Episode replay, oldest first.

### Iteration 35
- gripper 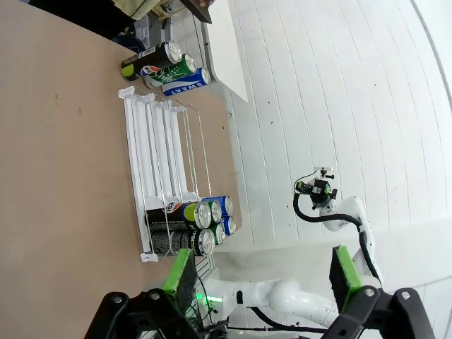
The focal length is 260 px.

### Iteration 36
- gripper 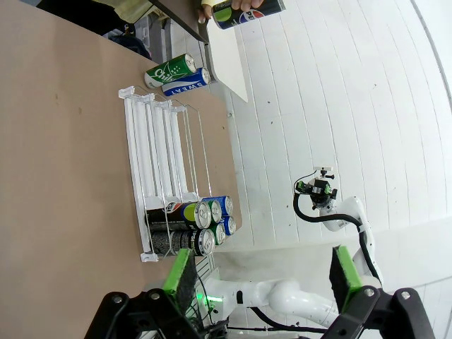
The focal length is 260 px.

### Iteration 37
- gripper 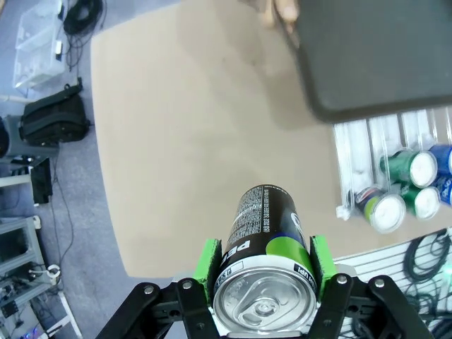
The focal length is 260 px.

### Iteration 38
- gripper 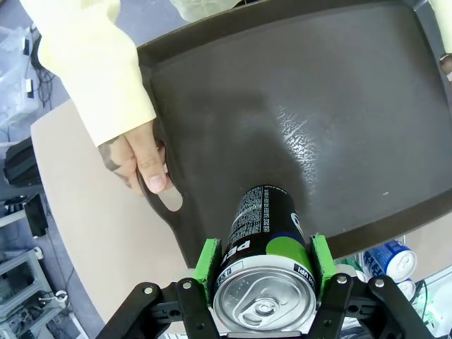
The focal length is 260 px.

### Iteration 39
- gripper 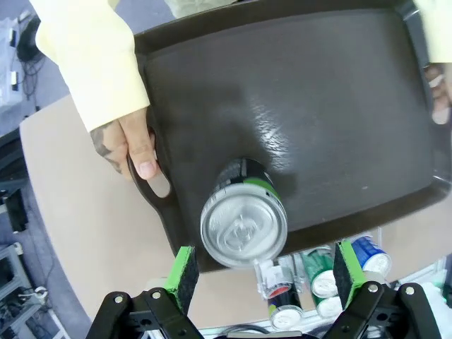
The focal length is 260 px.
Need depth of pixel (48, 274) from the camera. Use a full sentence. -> The distance between the camera and pixel (48, 274) comes out to 1.64m.
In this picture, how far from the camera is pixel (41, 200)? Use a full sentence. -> Pixel (41, 200) is at a depth of 0.51m.
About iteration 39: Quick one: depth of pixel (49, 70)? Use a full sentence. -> The camera depth at pixel (49, 70) is 1.35m.
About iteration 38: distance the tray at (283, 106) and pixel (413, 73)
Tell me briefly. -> Straight-line distance, the tray at (283, 106) to pixel (413, 73): 0.17m.
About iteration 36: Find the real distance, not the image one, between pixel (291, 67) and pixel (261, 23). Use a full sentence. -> The distance of pixel (291, 67) from pixel (261, 23) is about 0.52m.
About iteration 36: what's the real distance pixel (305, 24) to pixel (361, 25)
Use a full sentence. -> The distance of pixel (305, 24) from pixel (361, 25) is about 0.49m.
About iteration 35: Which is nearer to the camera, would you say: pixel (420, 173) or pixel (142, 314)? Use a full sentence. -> Of pixel (420, 173) and pixel (142, 314), the one in front from the camera's view is pixel (142, 314).
